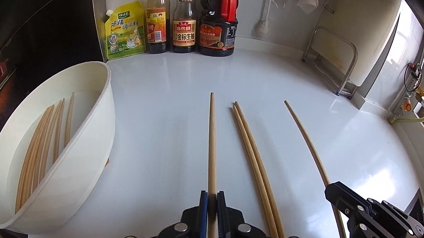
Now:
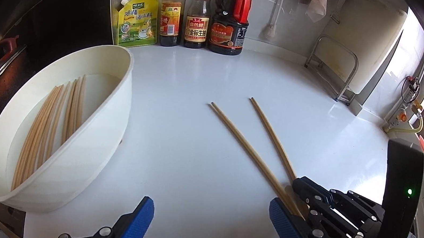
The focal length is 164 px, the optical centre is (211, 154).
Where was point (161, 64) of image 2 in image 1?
[149, 74]
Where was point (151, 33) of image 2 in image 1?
[139, 42]
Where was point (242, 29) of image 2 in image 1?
[231, 28]
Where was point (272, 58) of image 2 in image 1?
[266, 55]
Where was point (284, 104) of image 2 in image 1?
[280, 104]
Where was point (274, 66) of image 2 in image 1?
[269, 64]
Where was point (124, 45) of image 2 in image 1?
[113, 57]
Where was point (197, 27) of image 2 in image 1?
[184, 31]
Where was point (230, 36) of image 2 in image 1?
[220, 37]
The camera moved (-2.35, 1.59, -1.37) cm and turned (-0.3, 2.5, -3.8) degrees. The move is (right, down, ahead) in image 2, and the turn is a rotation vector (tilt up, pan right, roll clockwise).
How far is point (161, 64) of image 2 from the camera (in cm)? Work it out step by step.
In image 1: (149, 74)
Lens distortion: too large to triangulate
Depth by eye ≈ 31.3 cm
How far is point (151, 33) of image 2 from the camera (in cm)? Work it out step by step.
In image 1: (139, 42)
Lens distortion: too large to triangulate
Depth by eye ≈ 36.1 cm
